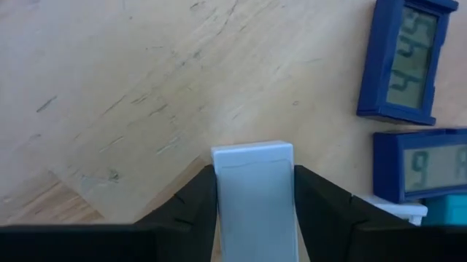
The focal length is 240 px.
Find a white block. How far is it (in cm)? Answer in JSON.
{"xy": [253, 166], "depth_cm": 9.6}
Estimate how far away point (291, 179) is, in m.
0.099
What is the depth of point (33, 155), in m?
0.096
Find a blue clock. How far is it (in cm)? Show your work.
Pixel: (409, 25)
Endpoints: (367, 51), (436, 64)
Span in the image = sqrt((436 - 367)**2 + (64 - 51)**2) = 70 px
Real span ~ 3.4 cm
Depth = focal length * real span / span in the image = 240 * 3.4 / 70 = 11.7 cm
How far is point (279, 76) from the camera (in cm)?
11.4
